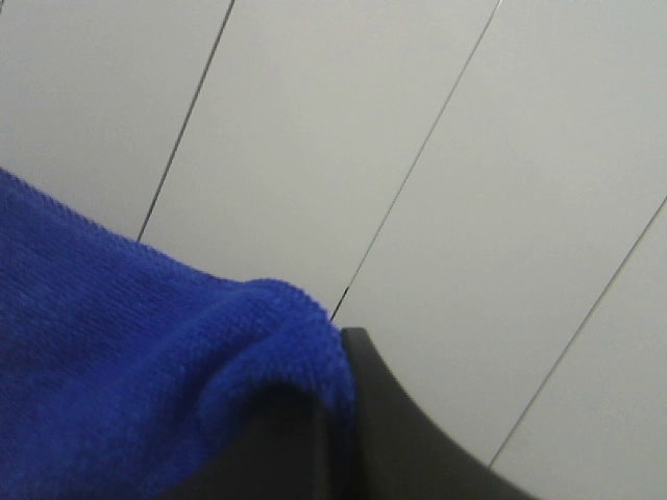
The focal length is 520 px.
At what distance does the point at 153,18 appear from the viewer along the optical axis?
2.289ft

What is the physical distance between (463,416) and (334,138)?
47.3 centimetres

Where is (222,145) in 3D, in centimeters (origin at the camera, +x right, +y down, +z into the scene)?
(-15.8, -12.3, 74.1)

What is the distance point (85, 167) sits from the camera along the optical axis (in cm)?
76.9

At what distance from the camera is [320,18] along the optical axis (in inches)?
26.82

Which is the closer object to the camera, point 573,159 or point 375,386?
point 375,386

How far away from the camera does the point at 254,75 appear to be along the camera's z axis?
709 millimetres

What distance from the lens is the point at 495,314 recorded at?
76.7 cm

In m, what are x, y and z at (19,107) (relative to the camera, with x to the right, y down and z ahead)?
(-0.449, -0.178, 0.753)

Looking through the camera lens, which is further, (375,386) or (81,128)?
(81,128)

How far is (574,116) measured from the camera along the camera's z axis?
681mm

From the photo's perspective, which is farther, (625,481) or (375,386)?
(625,481)

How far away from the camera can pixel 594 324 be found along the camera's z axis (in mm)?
751

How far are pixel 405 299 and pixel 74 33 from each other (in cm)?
59.3

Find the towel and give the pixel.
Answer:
[125,354]

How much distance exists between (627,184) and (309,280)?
45.5cm

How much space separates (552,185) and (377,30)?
312 millimetres

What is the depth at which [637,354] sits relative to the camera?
755mm
